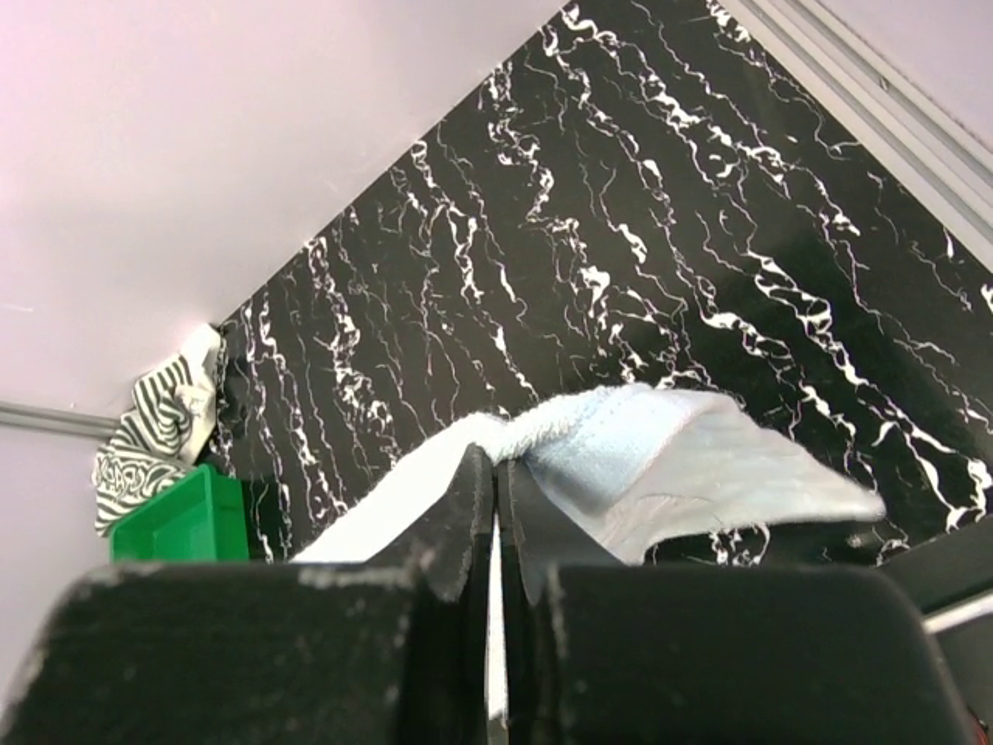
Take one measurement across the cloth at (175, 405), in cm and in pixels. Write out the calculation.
True size ≈ 35.5 cm
Edges: (101, 535), (217, 333)
Apparent size = √((217 - 101)² + (535 - 333)²) = 233 px
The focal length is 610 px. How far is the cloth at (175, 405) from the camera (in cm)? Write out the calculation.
Depth = focal length · true size / apparent size = 610 · 35.5 / 233 = 92.9 cm
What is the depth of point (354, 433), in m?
0.77
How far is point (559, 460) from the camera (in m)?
0.14
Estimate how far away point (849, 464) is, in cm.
47.2
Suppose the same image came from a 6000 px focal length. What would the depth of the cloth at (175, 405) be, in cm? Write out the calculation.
Depth = focal length · true size / apparent size = 6000 · 35.5 / 233 = 914.2 cm
